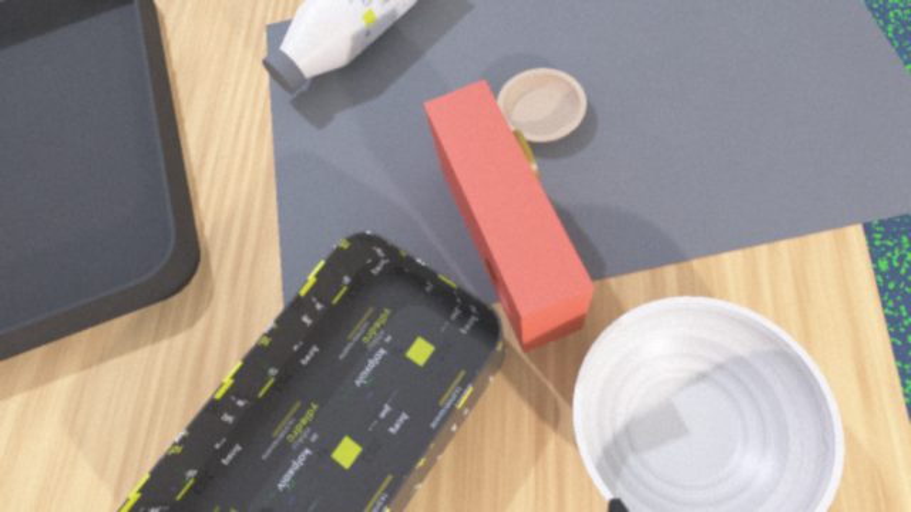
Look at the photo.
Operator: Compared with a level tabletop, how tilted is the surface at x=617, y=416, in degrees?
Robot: ~28 degrees
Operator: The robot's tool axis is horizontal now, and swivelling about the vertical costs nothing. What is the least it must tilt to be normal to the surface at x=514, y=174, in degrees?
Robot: ~90 degrees
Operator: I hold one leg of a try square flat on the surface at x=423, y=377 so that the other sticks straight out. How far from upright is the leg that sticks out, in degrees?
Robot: ~0 degrees
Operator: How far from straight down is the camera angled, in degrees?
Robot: ~24 degrees
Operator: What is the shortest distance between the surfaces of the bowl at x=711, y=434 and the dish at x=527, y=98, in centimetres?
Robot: ~13.1 centimetres
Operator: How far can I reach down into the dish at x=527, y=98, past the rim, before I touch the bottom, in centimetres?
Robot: ~0.8 centimetres
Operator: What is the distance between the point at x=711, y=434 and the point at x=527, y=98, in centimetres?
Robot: ~24.0 centimetres
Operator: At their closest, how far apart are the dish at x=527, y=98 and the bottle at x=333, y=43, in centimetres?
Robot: ~10.1 centimetres
